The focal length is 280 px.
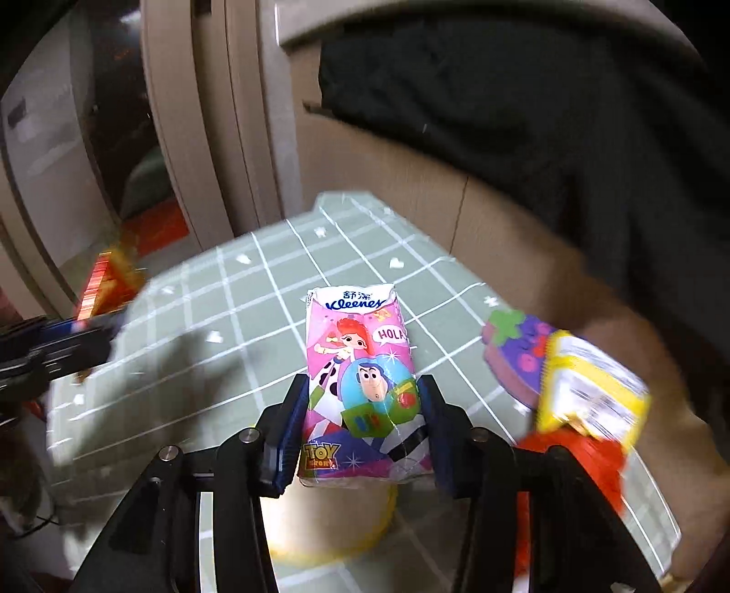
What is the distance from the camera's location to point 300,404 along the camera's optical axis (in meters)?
0.097

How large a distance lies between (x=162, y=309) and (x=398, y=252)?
0.273 m

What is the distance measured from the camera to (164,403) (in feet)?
0.611

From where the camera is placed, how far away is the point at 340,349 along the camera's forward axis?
0.401 feet

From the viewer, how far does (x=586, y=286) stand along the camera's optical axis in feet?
0.559

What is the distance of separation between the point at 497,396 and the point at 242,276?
10.72 inches

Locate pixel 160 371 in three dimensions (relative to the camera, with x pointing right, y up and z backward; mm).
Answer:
(-187, -57, -207)

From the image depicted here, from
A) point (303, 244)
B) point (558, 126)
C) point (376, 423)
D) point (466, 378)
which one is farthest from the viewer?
point (303, 244)

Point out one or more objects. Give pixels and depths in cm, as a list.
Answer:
- tissue pack [360, 365]: 11.4 cm

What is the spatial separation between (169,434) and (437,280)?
0.924 feet

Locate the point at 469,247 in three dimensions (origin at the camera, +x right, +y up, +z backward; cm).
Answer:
(11.2, 6.5, -27.8)

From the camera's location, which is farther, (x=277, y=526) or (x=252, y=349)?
(x=252, y=349)

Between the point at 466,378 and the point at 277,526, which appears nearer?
the point at 277,526

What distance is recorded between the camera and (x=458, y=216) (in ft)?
0.897

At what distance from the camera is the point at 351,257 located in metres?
0.300

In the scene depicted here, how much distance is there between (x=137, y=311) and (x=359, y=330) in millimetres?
293

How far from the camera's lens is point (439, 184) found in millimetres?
277

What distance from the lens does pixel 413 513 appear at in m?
0.142
